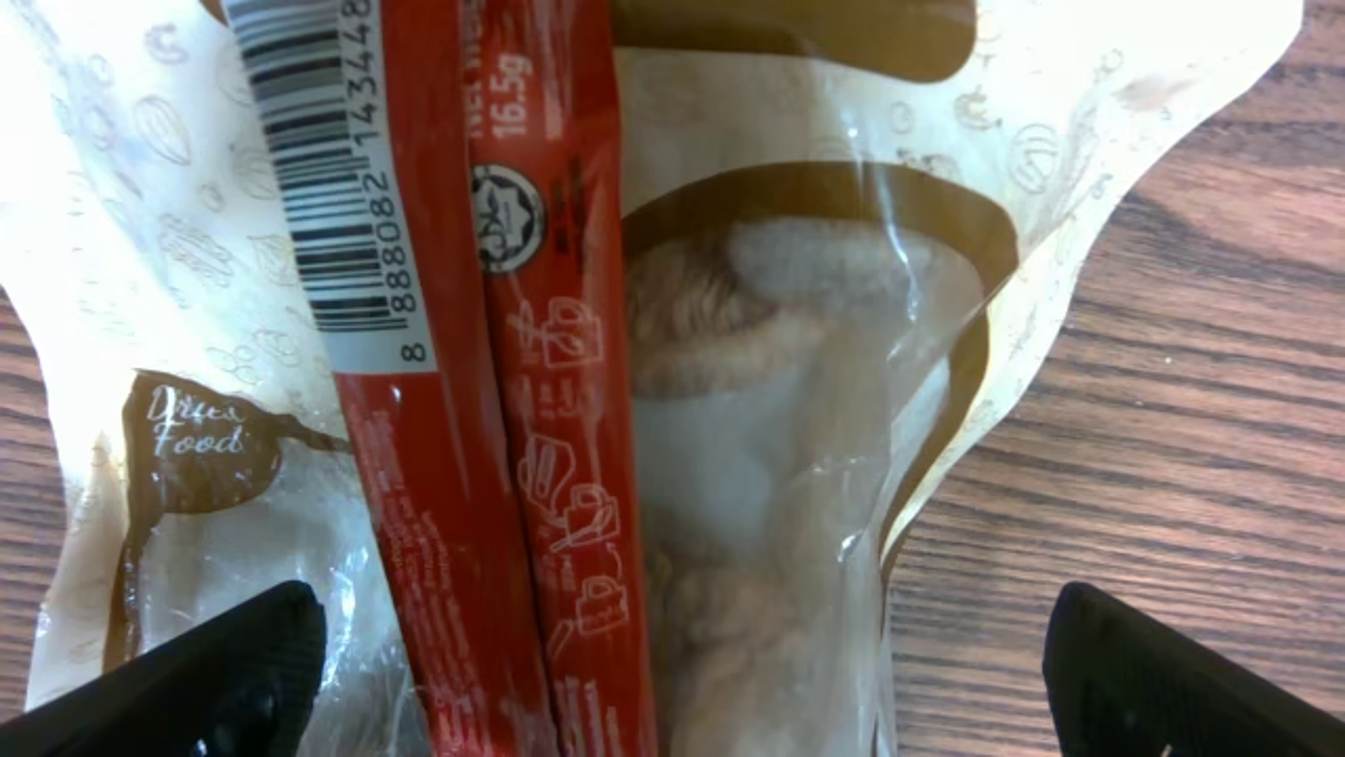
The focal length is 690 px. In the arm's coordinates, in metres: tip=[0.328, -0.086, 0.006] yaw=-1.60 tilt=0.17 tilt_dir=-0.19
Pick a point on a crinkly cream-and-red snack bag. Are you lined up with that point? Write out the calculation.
Crinkly cream-and-red snack bag: at (539, 76)
Going straight down, the gripper lands at: (667, 622)
Error right in the image ≈ -0.010 m
Error up in the image ≈ 0.067 m
Image right, in the arm's axes = (cos(yaw), sin(yaw)) = (cos(-1.60), sin(-1.60)) = (-0.029, -1.000)
Image up, in the arm's axes = (-sin(yaw), cos(yaw)) = (1.000, -0.029)
Move = error right * image right + error up * image up = -0.010 * (-0.029, -1.000) + 0.067 * (1.000, -0.029) = (0.067, 0.008) m
Target = tip + move = (0.328, -0.086) + (0.067, 0.008) = (0.395, -0.078) m
Length of the move = sqrt(0.067^2 + 0.008^2) = 0.067 m
Lined up (within 0.02 m)? 0.067 >= 0.02, so no
